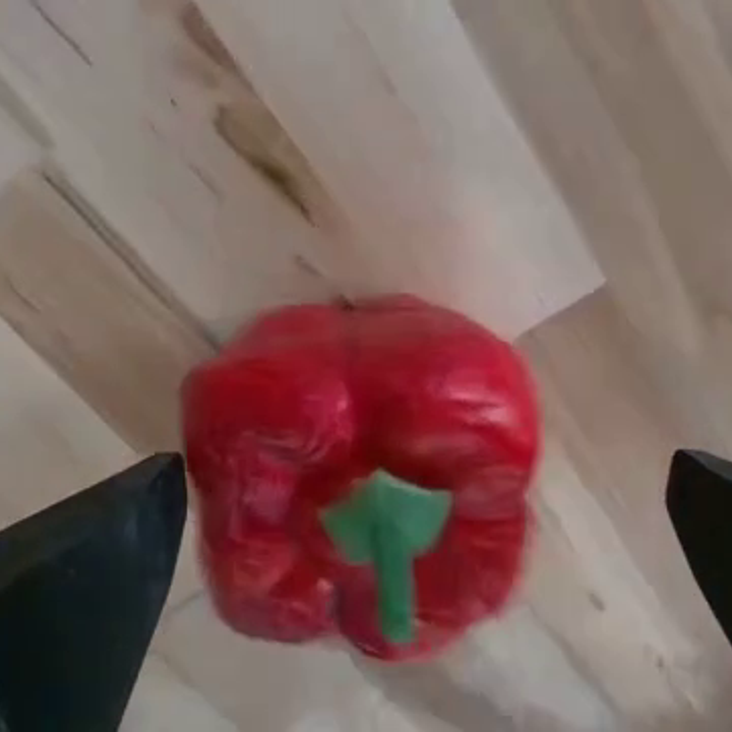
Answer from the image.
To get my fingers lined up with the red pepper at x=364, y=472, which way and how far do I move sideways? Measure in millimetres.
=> left: 13
